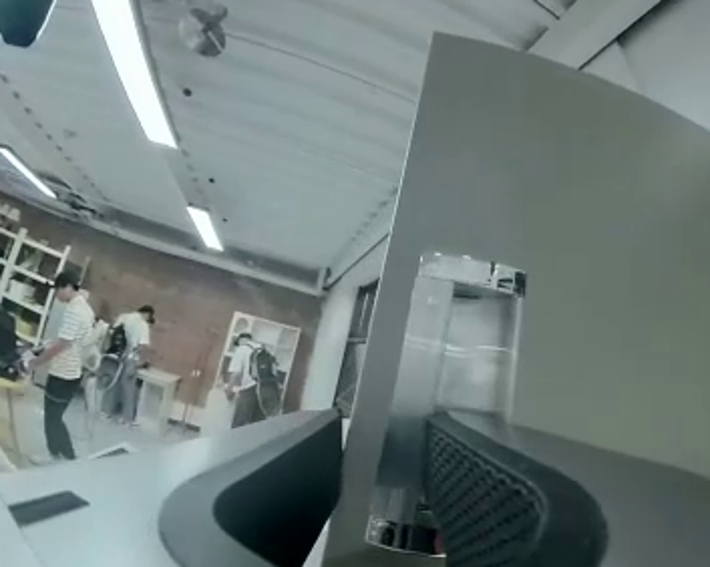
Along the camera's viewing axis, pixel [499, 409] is 0.10 metres out.
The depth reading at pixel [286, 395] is 4.45 metres.
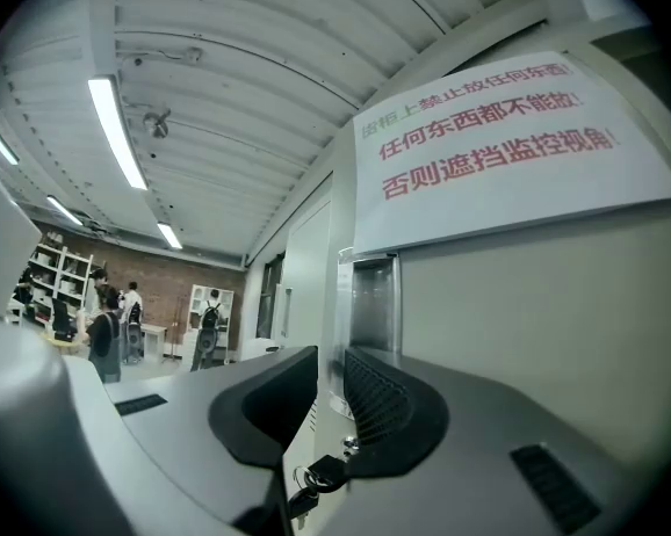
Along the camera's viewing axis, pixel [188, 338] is 3.18 metres out.
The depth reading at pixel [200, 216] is 2.35 metres.
